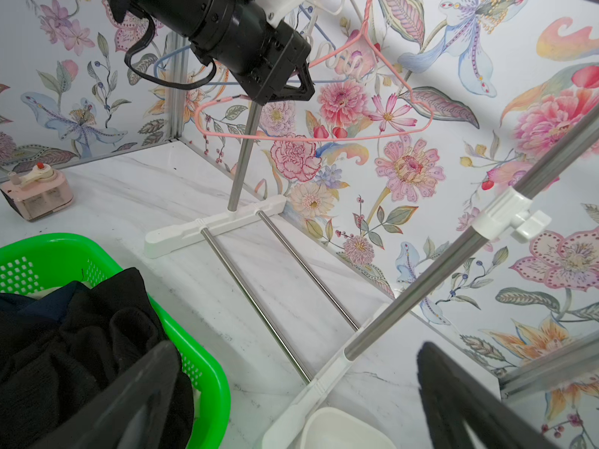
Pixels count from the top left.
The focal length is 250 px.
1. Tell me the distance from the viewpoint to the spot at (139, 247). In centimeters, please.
51.3 centimeters or so.
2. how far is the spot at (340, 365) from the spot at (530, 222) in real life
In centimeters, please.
Looks like 35.0 centimeters.
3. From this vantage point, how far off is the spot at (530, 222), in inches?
It's roughly 9.6 inches from the lens.
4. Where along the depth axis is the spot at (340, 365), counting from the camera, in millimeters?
The depth is 456 millimeters.
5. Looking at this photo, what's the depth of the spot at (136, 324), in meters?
Estimated at 0.323 meters.
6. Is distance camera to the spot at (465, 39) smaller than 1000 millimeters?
Yes.
